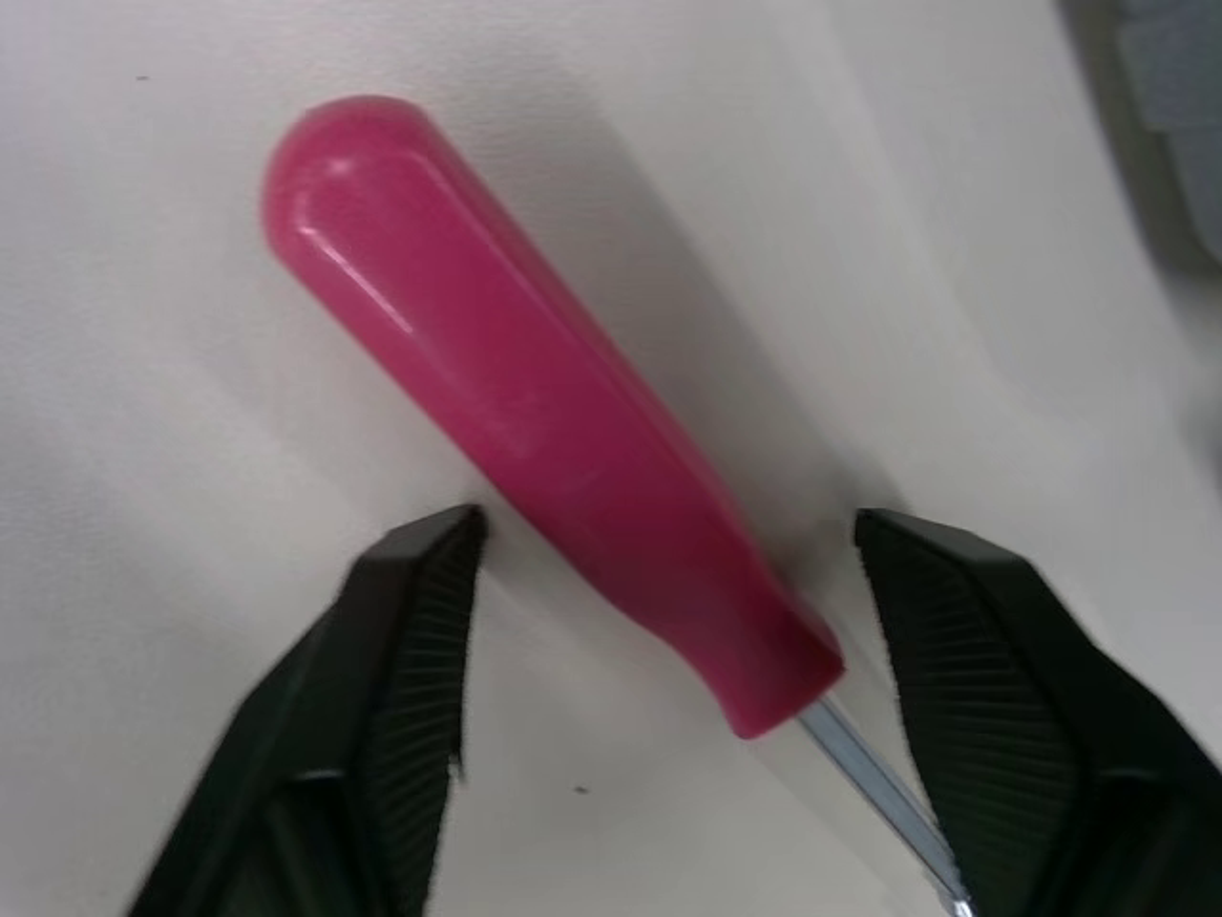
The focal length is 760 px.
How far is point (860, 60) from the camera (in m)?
0.085
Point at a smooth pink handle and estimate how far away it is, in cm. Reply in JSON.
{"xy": [379, 214], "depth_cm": 7.0}
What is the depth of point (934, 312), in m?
0.096
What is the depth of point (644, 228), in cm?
8.9
